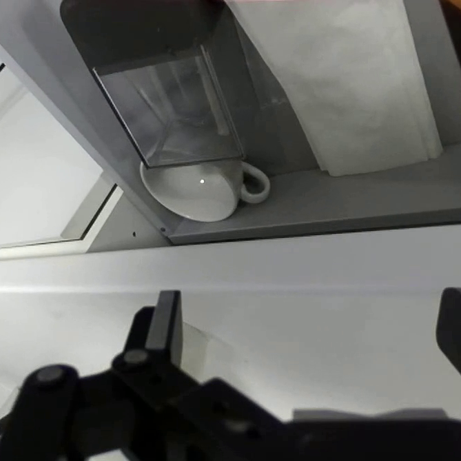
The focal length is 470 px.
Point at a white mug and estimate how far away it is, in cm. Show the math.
Location: (198, 190)
Edges: (152, 194), (269, 188)
Span in pixels = sqrt((269 - 152)^2 + (194 - 188)^2) = 117 px
Real span ≈ 11.8 cm
Depth = focal length * real span / span in pixels = 470 * 11.8 / 117 = 47.4 cm
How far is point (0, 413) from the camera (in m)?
0.961
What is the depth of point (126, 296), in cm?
32.8
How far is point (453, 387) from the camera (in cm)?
25.6
